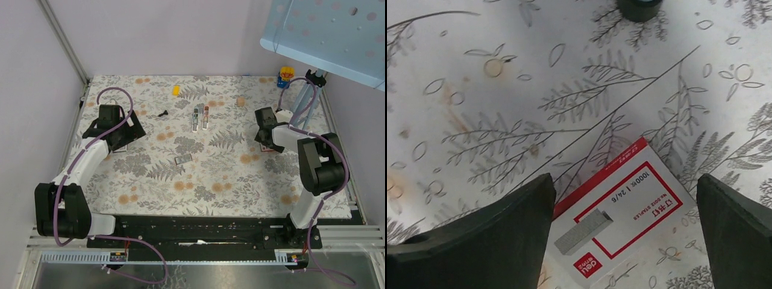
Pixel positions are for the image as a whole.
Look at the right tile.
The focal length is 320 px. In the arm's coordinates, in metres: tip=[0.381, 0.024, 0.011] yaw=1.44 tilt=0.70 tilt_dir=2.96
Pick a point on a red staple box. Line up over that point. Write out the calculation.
Red staple box: pixel (630, 219)
Spot straight below the gripper: (625, 178)
Error right in the image ≈ 0.003 m
Error up in the image ≈ -0.020 m
Image right, in the arm's axes = (cos(yaw), sin(yaw)) = (cos(1.44), sin(1.44)) = (0.130, 0.991)
Image up, in the arm's axes = (-sin(yaw), cos(yaw)) = (-0.991, 0.130)
Move = error right * image right + error up * image up = 0.003 * (0.130, 0.991) + (-0.020) * (-0.991, 0.130) = (0.020, 0.000) m
Goal = tip + move = (0.381, 0.024) + (0.020, 0.000) = (0.401, 0.024) m
Length of the move = sqrt(0.020^2 + 0.000^2) = 0.02000 m
Lined up before moving (within 0.02 m)? 0.02000 >= 0.02, so no
